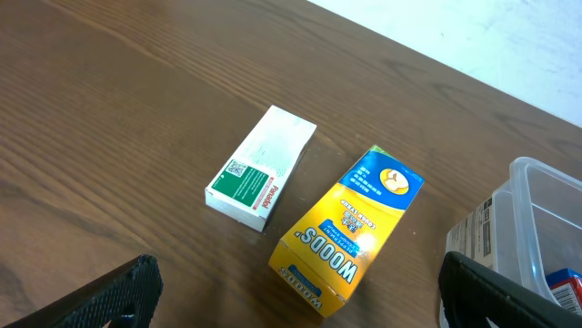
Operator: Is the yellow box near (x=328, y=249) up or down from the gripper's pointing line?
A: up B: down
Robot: B
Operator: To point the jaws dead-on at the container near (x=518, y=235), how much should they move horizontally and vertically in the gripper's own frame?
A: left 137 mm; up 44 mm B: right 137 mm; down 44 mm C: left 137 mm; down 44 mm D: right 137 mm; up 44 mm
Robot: B
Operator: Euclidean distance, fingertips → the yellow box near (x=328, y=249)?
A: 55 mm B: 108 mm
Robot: B
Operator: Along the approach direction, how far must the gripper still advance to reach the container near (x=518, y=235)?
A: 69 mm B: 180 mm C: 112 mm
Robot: A
